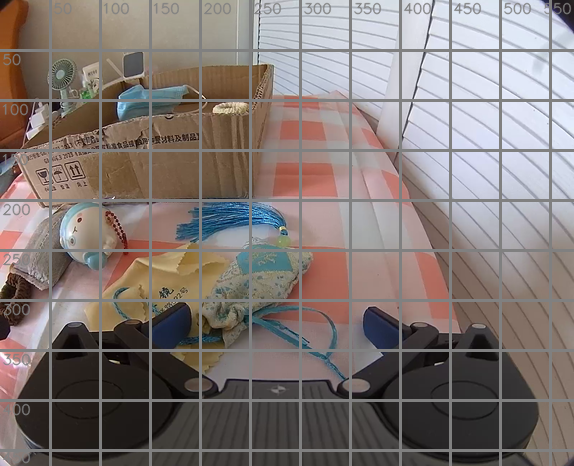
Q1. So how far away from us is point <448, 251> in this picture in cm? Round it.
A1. 29 cm

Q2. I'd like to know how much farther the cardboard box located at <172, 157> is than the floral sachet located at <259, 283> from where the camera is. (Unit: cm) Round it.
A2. 4 cm

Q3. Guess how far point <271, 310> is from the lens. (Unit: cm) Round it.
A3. 15 cm

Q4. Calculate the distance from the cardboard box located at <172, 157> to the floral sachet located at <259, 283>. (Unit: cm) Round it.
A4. 12 cm

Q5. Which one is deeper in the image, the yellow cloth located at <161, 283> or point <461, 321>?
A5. point <461, 321>

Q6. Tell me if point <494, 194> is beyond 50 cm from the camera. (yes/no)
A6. no

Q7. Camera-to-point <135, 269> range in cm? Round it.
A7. 16 cm

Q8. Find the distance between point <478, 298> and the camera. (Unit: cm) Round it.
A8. 25 cm

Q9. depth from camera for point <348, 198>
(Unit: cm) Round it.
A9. 22 cm

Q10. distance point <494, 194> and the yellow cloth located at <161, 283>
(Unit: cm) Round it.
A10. 31 cm

